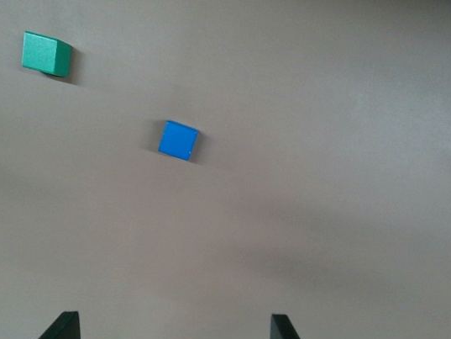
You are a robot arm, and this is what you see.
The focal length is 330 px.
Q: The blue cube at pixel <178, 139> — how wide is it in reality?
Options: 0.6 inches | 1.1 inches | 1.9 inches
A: 1.9 inches
